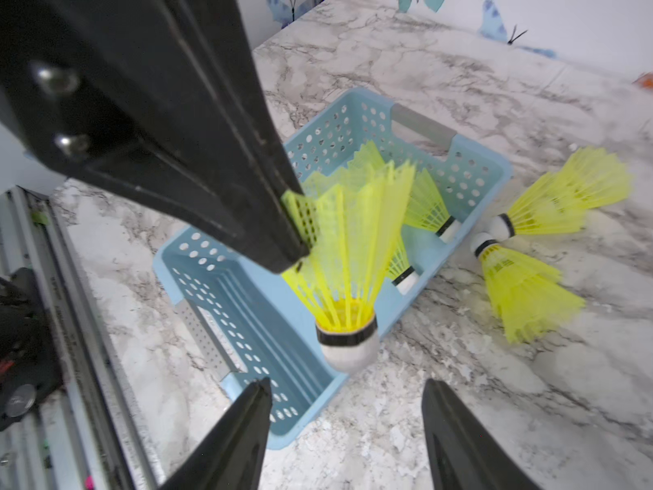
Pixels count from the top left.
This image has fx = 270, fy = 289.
Tell me the distance from the viewpoint to pixel 532,353. I need it in inches.

The distance between the lens and pixel 532,353 is 9.6 in.

So how far away from us is pixel 319,64 in this picture, in inches?

The range from the camera to pixel 319,64 is 20.0 in.

Determine the distance from pixel 532,353 to pixel 84,226. I need it in inches.

Measured in 3D, the distance from pixel 532,353 to pixel 84,226 is 23.9 in.

Okay, how far behind pixel 155,296 does pixel 84,226 sit, in inches?

The camera's distance to pixel 84,226 is greater than its distance to pixel 155,296 by 3.3 in.

Which sits in front relative to the camera, pixel 58,299 or pixel 226,418?

In the depth comparison of pixel 58,299 and pixel 226,418, the closer one is pixel 226,418.

Pixel 534,110 is how far from the camera, in inches?

The distance between the camera and pixel 534,110 comes out to 14.3 in.

Straight-line distance, pixel 226,418 to pixel 534,110, in inches?

As the crow flies, pixel 226,418 to pixel 534,110 is 18.8 in.

